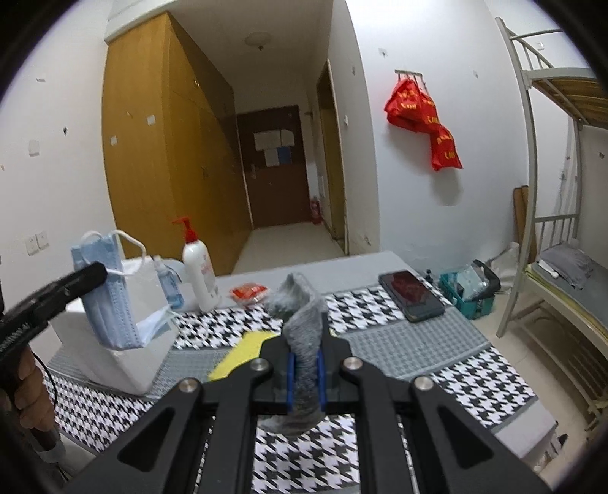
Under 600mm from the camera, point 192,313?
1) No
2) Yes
2) Yes
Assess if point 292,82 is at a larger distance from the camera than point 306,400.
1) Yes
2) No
1) Yes
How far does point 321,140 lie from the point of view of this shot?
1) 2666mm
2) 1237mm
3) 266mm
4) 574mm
1) 2666mm
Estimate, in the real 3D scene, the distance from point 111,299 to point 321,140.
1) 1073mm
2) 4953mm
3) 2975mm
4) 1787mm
3) 2975mm
